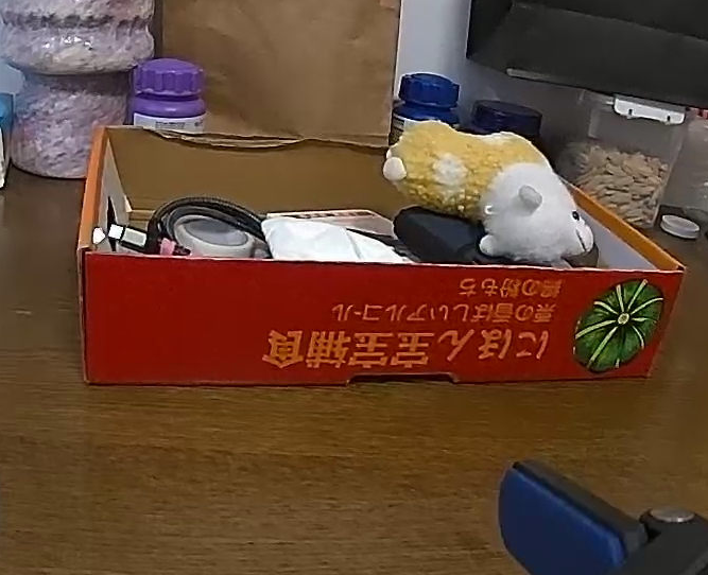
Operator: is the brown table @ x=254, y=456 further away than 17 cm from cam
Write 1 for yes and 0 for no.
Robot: 1
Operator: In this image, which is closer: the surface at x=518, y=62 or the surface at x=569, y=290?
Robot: the surface at x=569, y=290
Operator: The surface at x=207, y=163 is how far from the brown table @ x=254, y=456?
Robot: 28.1 cm
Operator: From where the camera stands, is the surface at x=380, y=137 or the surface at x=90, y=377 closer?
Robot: the surface at x=90, y=377
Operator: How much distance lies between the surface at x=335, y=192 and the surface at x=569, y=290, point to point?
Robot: 23.5 cm
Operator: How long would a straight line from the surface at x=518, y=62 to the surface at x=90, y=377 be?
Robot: 44.5 cm
